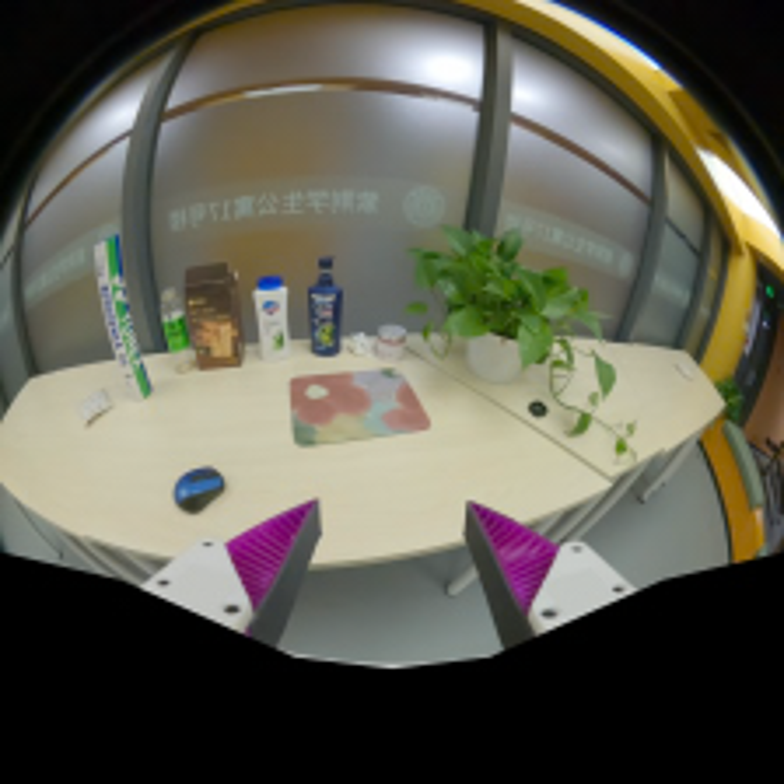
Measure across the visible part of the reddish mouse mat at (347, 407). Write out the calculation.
Physical size ~ 25.4 cm
Opposite edges: (291, 412), (416, 401)
Apparent size = sqrt((416 - 291)**2 + (412 - 401)**2) = 125 px
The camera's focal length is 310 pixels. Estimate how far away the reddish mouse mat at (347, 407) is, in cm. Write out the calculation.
Distance from the camera = focal length * physical size / apparent size = 310 * 25.4 / 125 = 63.0 cm
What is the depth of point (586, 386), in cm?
77.0
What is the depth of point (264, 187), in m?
0.60
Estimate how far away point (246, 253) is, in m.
0.70
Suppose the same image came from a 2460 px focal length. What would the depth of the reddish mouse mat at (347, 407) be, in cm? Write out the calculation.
Distance from the camera = focal length * physical size / apparent size = 2460 * 25.4 / 125 = 499.9 cm
